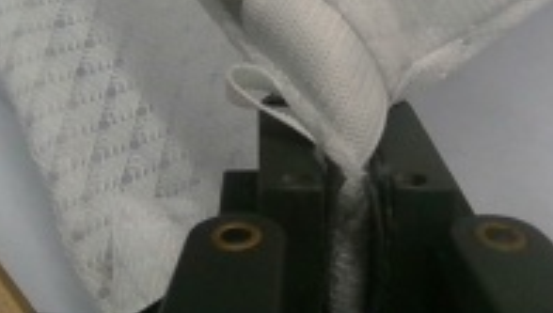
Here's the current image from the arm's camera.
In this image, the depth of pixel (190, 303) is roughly 0.062 m.
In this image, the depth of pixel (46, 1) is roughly 0.149 m.
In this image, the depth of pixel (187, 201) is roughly 0.132 m.
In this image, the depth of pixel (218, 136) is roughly 0.140 m.
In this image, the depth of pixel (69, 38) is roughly 0.145 m.
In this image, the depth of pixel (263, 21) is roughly 0.088 m.
